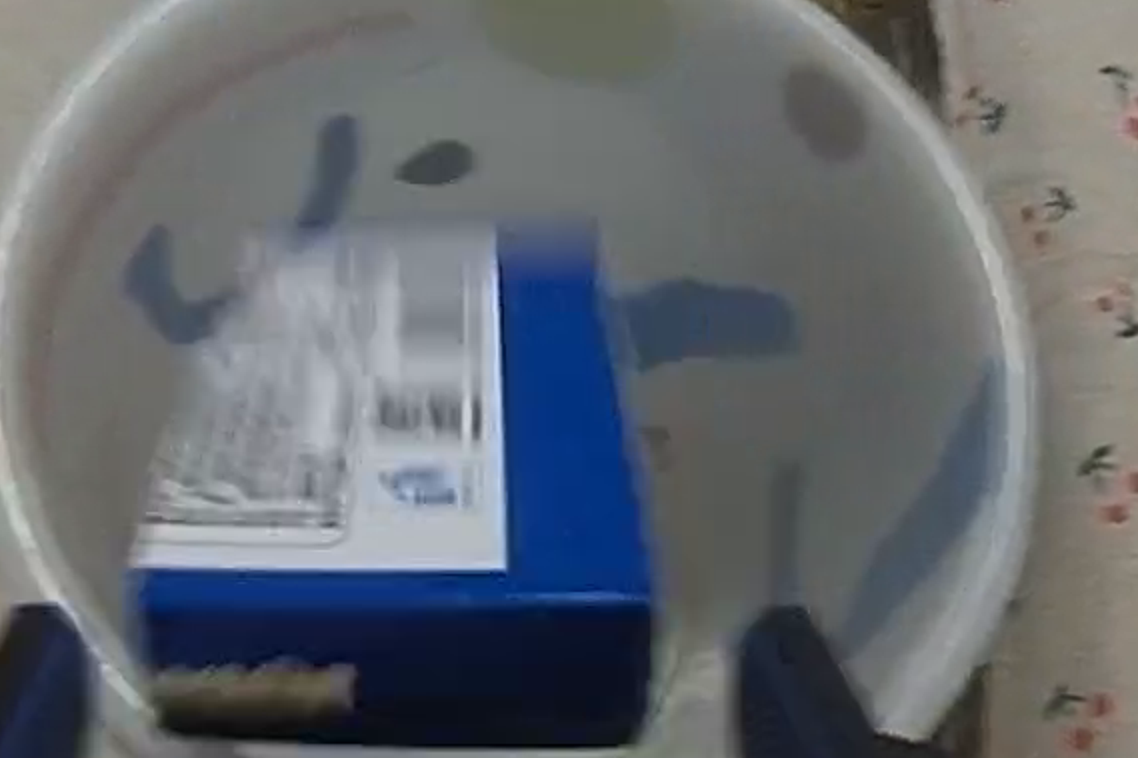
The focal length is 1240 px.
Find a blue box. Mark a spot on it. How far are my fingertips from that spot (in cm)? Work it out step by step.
Where the fingertips would meet: at (408, 647), depth ≈ 13.1 cm
Blue box: at (397, 513), depth ≈ 11.4 cm
Ahead = object depth - fingertip depth = 11.4 - 13.1 = -1.7 cm
Right of the fingertips ≈ -0.1 cm
Down from the fingertips ≈ -1.7 cm
Total distance = √(ahead² + right² + down²) = √((-1.7)² + (-0.1)² + (-1.7)²) = 2.4 cm
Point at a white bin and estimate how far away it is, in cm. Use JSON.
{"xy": [831, 395], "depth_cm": 26.6}
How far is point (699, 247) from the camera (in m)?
0.296
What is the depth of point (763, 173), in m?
0.259
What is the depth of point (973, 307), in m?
0.207
